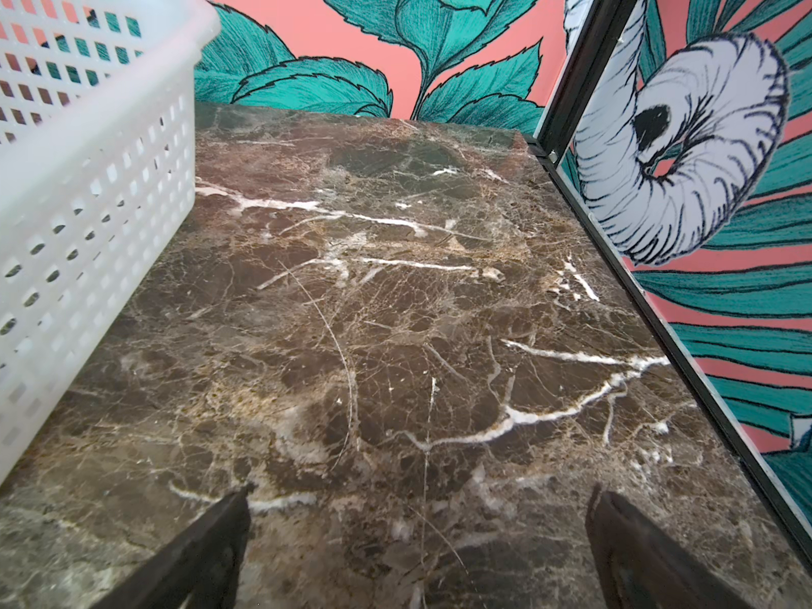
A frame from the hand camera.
Operator: Which direction, left or right, aligns the end effector with the white perforated basket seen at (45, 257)?
Robot: left
Operator: What up/down adjustment of the end effector, in its own frame, centers it on the white perforated basket, in centimeters?
Robot: up: 5.0 cm
Operator: Find the distance between the white perforated basket and the camera. I need it in centimeters.
Robot: 12.2 cm
